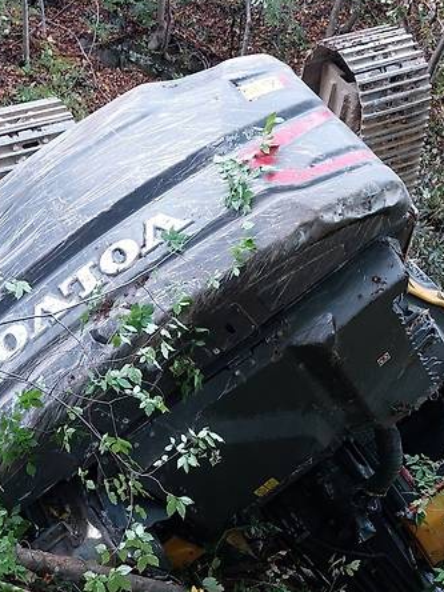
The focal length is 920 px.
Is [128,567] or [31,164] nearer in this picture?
[128,567]

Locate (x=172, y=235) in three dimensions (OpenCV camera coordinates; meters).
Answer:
(-0.18, -0.22, 3.35)

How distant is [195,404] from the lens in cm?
343

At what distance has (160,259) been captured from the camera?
11.2 feet

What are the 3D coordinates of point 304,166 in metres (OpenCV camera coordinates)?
(0.32, -0.51, 3.60)

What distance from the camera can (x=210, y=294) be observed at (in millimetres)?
3273

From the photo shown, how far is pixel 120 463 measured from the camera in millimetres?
3322

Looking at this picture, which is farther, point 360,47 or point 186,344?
point 360,47

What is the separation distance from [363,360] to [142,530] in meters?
1.09

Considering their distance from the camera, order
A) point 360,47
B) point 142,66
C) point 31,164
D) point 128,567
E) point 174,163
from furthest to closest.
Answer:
point 142,66, point 360,47, point 31,164, point 174,163, point 128,567

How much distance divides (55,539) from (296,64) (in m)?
10.8

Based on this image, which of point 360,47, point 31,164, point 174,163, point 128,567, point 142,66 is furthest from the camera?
point 142,66

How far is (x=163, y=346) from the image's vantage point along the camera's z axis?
307cm

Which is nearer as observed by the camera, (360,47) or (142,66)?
(360,47)

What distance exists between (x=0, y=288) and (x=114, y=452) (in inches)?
34.3

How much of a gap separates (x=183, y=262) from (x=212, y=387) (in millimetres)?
480

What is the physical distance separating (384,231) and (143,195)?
38.0 inches

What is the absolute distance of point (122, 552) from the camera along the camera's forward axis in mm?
3099

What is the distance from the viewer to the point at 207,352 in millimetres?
3368

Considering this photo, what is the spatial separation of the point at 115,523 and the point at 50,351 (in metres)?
0.69

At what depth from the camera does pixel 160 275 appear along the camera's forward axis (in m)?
3.36

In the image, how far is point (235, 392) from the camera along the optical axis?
3441 millimetres

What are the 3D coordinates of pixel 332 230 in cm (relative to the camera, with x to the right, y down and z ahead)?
(41, -24, 339)
